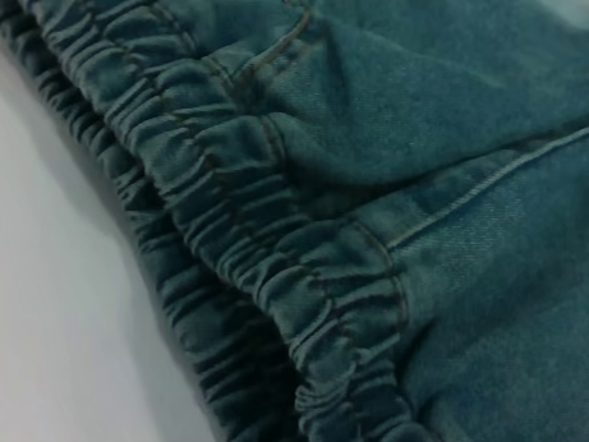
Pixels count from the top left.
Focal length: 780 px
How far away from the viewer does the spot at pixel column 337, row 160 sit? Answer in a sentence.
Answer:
Measured from the camera, the spot at pixel column 337, row 160 is 0.237 metres away.
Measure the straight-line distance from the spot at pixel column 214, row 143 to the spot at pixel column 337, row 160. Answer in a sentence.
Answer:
As the crow flies, the spot at pixel column 214, row 143 to the spot at pixel column 337, row 160 is 0.041 metres.
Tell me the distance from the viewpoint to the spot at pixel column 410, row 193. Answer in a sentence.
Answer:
The depth of the spot at pixel column 410, row 193 is 0.243 metres.
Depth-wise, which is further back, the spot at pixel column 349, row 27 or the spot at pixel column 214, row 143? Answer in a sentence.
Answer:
Of the pair the spot at pixel column 349, row 27 and the spot at pixel column 214, row 143, the one farther out is the spot at pixel column 349, row 27.
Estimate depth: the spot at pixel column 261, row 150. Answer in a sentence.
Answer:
Looking through the camera, the spot at pixel column 261, row 150 is about 0.225 metres away.
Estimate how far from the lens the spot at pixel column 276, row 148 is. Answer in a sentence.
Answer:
The spot at pixel column 276, row 148 has a depth from the camera of 0.228 metres.
